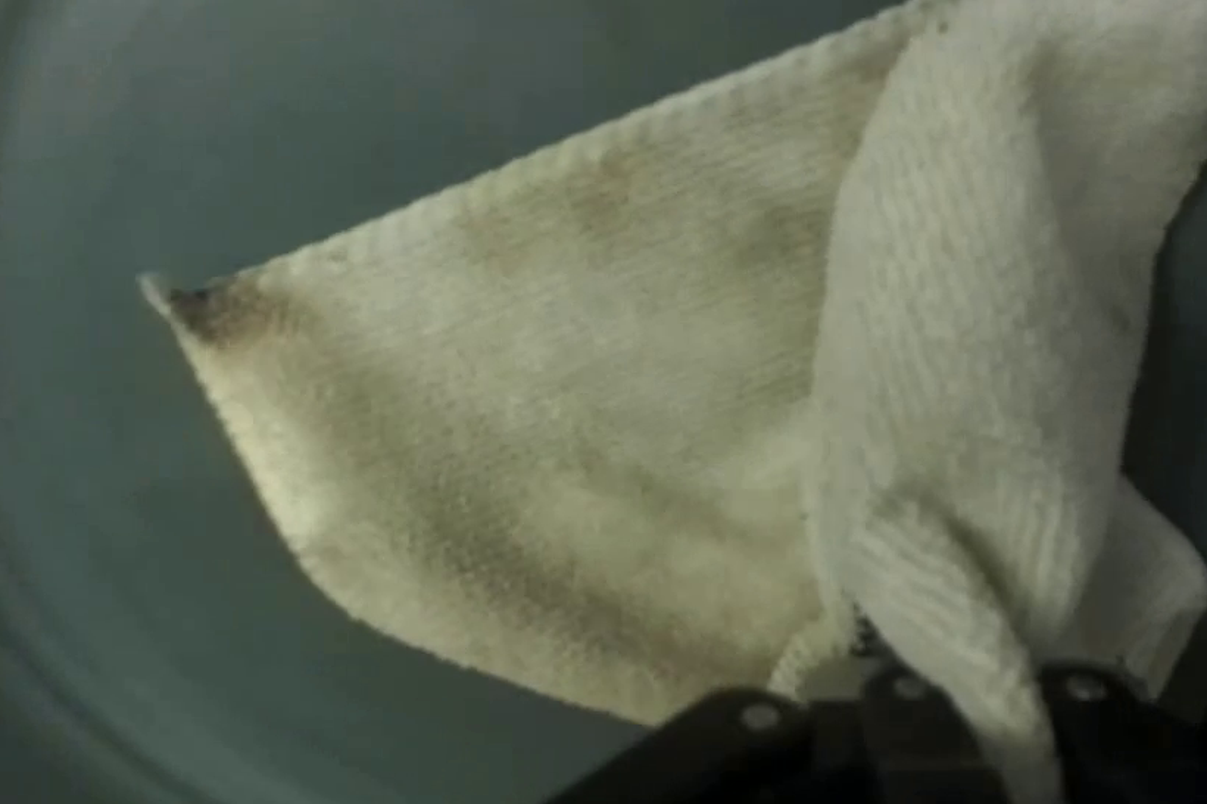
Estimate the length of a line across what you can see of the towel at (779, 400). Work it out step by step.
True size ≈ 15.0 cm
Opposite edges: (180, 350), (1126, 429)
Size in the image = sqrt((1126 - 180)^2 + (429 - 350)^2) = 949 px
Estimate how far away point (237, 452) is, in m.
0.188
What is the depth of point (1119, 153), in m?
0.163
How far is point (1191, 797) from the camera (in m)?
0.099
